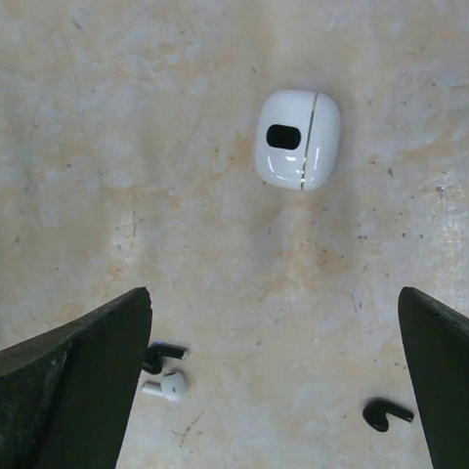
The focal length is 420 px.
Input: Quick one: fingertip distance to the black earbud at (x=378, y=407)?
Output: approx. 15.5 cm
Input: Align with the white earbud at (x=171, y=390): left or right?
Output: left
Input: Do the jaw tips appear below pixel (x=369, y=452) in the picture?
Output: no
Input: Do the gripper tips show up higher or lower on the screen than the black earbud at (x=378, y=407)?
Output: higher
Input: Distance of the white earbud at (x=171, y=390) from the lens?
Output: approx. 26.9 cm
